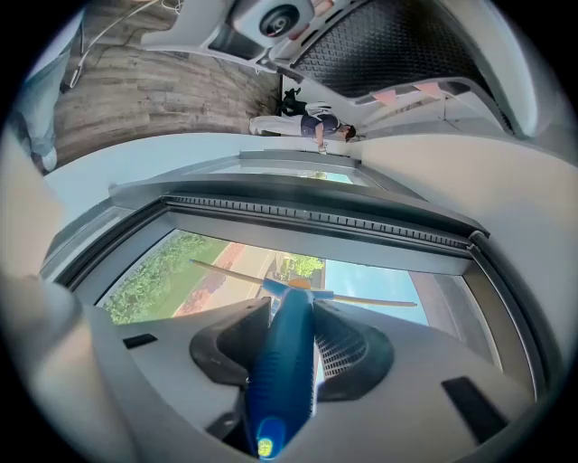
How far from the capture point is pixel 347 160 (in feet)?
5.494

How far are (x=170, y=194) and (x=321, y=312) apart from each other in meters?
0.395

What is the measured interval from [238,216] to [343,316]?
228 mm

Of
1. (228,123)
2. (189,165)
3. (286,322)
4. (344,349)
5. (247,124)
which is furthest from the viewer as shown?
(247,124)

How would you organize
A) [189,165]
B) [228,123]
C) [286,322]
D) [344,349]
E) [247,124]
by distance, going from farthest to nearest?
[247,124] > [228,123] > [189,165] > [286,322] > [344,349]

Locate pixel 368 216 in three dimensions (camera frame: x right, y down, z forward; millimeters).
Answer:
(128, -27, 207)

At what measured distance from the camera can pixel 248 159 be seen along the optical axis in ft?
6.239

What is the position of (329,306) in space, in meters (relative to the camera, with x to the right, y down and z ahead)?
(0.027, 0.053, 0.089)

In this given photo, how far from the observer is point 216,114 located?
47.04 inches

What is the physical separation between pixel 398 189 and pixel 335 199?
0.700m

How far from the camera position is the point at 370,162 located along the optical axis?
3.901ft

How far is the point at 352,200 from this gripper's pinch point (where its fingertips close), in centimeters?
18.5

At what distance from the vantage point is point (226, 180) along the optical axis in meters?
0.247

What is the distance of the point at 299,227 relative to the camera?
225 millimetres

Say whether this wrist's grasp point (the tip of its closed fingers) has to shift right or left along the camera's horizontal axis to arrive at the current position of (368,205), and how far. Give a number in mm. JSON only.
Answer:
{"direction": "right", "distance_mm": 136}

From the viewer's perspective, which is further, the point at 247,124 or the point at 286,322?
the point at 247,124

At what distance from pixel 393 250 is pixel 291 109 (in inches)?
139.28

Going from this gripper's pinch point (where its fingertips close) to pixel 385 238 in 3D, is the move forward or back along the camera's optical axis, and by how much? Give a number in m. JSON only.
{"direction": "forward", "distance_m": 0.094}

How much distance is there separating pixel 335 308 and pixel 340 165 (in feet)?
6.678

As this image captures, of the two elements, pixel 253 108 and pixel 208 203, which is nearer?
pixel 208 203

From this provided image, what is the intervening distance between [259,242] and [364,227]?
0.611 feet

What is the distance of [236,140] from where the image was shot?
1615 millimetres

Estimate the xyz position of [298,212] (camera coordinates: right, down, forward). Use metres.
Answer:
(0.012, -0.033, 0.219)

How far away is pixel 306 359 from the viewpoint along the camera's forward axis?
6.7 centimetres

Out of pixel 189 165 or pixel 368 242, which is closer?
pixel 368 242

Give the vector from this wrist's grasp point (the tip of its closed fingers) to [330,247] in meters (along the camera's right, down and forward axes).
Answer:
(0.074, -0.028, 0.119)

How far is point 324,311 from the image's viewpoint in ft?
0.283
